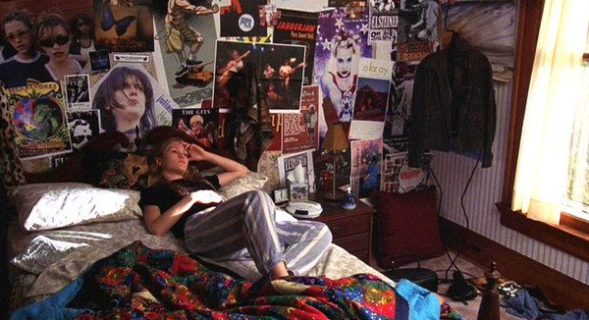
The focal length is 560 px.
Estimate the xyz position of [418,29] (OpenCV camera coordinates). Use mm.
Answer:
(820, -858, 3663)

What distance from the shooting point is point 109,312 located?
165cm

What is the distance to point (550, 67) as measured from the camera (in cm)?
293

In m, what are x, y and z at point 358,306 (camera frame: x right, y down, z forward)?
(0.18, 0.42, 1.59)

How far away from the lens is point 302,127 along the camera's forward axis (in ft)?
11.3

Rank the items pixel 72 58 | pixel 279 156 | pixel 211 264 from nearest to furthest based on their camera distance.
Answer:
1. pixel 211 264
2. pixel 72 58
3. pixel 279 156

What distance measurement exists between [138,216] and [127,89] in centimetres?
73

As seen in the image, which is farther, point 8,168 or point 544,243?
point 544,243

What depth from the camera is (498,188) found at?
3460 millimetres

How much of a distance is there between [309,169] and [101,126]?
1287 millimetres

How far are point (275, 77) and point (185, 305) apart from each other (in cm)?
181

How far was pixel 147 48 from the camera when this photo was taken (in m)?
2.95

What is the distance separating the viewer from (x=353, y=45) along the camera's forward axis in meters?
3.48

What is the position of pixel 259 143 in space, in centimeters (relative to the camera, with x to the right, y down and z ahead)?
(-20, -9, 319)

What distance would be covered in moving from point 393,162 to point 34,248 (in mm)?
2351

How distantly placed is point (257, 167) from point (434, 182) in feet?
4.56

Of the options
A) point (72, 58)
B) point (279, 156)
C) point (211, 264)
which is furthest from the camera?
point (279, 156)

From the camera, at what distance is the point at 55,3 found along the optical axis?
2700 millimetres

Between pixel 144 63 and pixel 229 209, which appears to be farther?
pixel 144 63

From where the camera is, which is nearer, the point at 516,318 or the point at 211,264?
the point at 211,264

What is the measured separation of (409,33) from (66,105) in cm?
215

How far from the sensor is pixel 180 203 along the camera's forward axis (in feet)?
8.35

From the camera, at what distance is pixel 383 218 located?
11.7 ft
